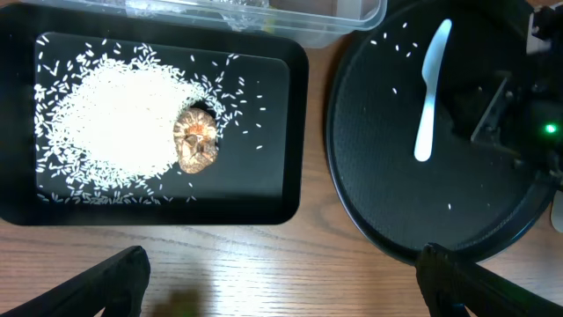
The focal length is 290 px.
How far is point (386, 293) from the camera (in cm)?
37.6
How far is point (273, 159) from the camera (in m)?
0.326
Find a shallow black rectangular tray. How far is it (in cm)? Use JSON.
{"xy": [249, 188], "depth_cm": 32.3}
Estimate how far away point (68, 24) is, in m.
0.259
